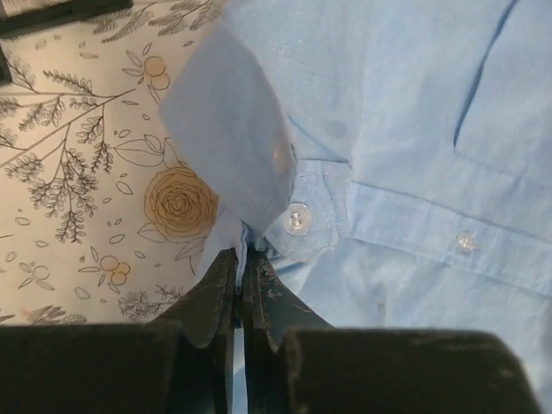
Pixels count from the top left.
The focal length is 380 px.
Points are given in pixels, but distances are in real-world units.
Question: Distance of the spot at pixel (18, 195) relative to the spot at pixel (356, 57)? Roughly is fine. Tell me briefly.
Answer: Looks like 19 cm.

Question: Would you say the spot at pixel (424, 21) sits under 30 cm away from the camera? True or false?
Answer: True

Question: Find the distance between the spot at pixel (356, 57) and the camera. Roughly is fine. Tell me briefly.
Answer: Roughly 20 cm.

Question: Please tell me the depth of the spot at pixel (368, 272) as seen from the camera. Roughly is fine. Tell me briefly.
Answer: The depth is 21 cm.

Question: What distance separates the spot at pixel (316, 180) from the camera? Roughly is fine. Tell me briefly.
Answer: It's 19 cm away.

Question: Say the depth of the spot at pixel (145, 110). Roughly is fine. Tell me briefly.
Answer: Roughly 19 cm from the viewpoint.

